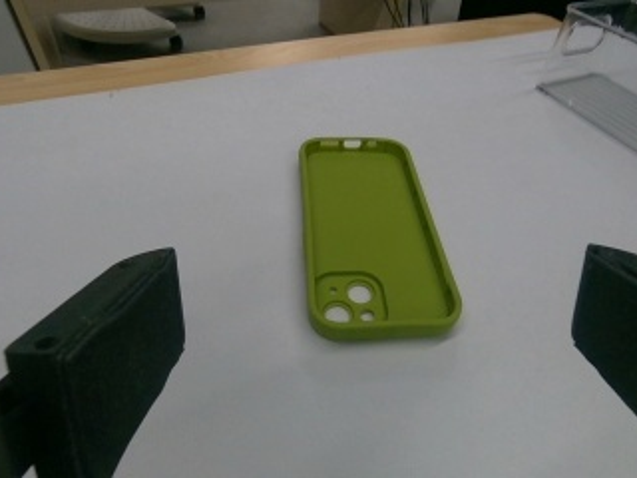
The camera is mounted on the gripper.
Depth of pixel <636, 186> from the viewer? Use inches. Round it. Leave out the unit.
12
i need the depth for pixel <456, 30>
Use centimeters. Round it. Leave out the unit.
52
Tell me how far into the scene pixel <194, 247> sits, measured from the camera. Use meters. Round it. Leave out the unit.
0.24
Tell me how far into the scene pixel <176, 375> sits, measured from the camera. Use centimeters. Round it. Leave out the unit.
19
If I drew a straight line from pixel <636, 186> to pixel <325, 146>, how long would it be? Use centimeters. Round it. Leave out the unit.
23
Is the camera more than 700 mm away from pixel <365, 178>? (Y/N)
N
